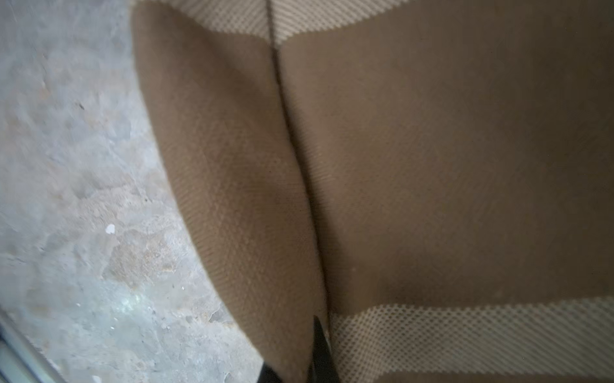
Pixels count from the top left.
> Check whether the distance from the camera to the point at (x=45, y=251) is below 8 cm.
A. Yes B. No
B
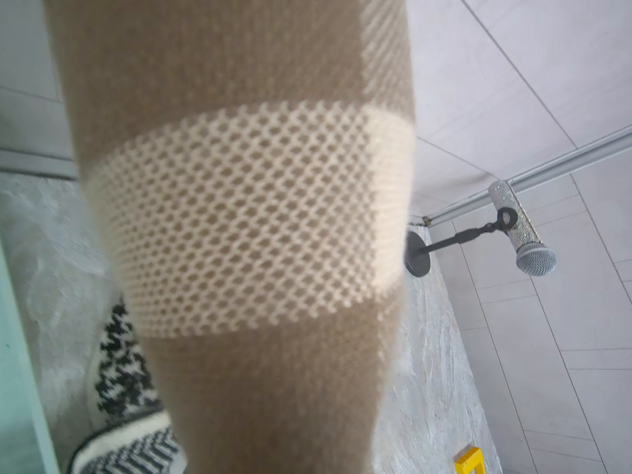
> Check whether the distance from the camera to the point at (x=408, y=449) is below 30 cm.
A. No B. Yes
A
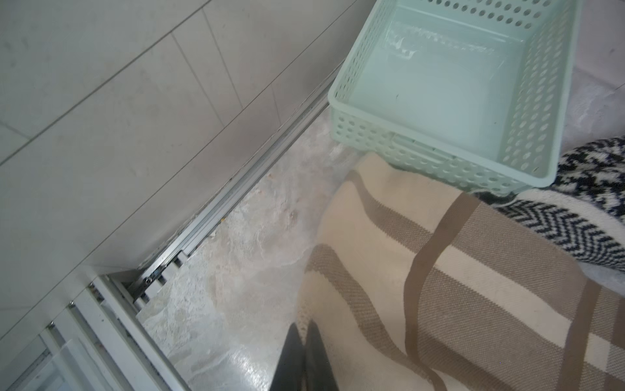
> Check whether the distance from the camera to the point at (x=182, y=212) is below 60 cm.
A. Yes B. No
A
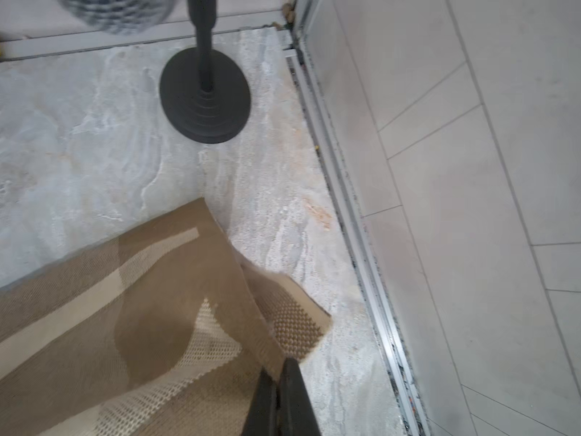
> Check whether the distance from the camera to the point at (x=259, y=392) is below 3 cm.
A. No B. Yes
A
